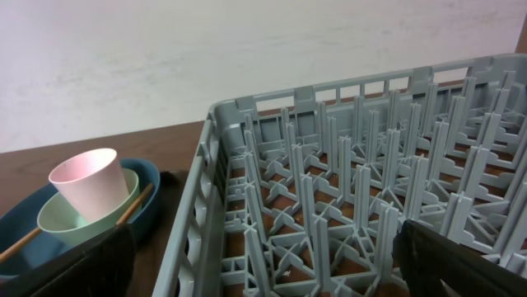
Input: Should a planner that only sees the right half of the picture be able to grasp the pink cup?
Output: no
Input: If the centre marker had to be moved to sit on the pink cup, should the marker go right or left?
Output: left
